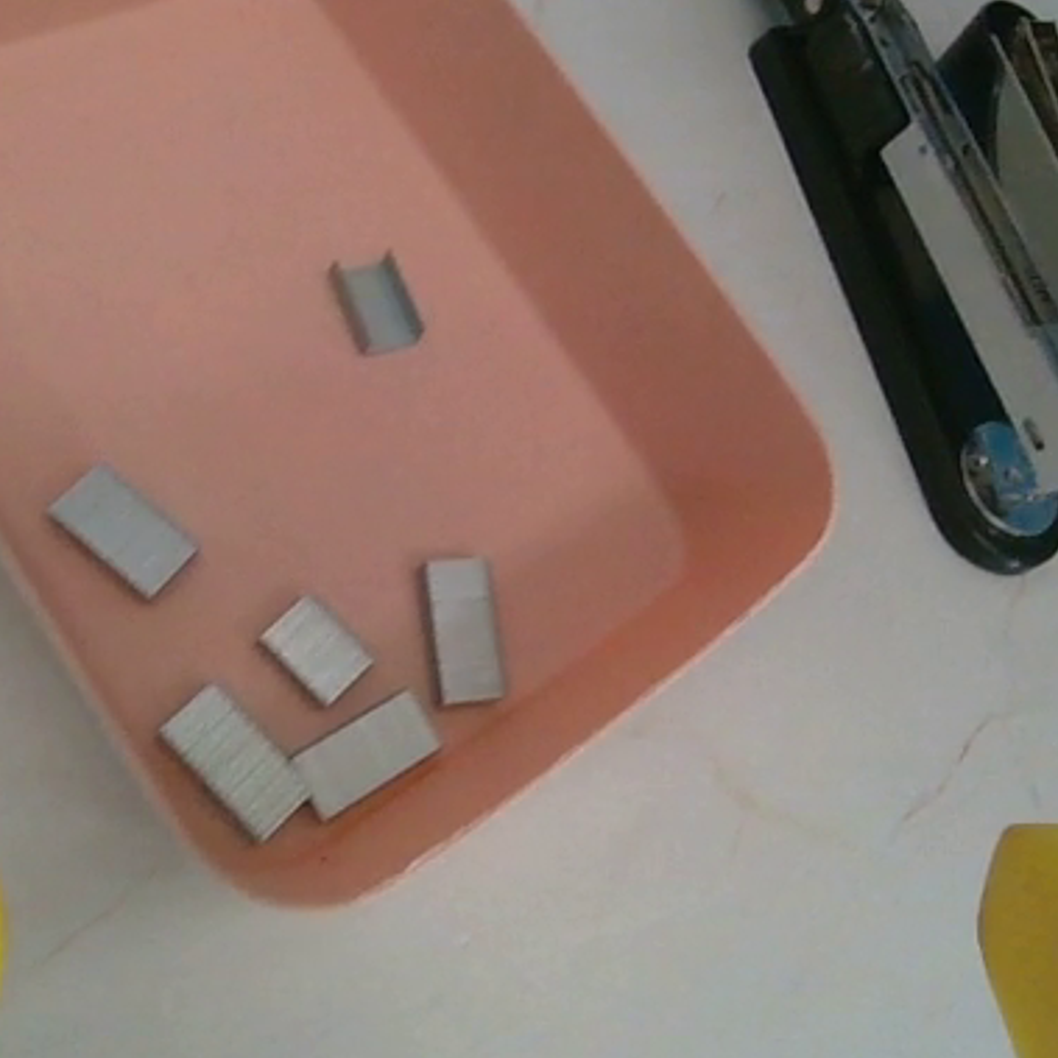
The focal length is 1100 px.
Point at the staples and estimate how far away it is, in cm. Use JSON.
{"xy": [319, 649], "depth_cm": 19.4}
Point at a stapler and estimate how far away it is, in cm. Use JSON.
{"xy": [1031, 341], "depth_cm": 24.3}
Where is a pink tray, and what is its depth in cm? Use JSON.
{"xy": [140, 174], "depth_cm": 22.1}
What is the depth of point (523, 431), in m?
0.23
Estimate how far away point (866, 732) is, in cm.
23.1
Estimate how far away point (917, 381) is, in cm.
26.1
